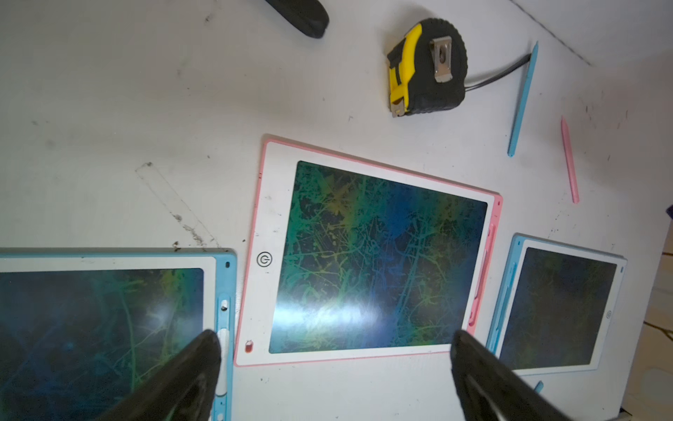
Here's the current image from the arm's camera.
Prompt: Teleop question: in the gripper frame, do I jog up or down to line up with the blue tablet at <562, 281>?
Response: down

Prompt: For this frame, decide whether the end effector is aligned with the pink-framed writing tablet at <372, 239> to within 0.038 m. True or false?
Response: false

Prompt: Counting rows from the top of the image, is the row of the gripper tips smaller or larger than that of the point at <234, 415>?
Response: smaller

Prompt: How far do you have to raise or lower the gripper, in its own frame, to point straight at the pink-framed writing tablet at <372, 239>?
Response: 0.047 m down

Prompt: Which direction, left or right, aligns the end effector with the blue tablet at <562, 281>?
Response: right

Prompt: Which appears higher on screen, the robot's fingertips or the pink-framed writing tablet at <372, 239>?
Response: the pink-framed writing tablet at <372, 239>

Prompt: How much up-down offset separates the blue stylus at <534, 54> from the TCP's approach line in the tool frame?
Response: 0.115 m up

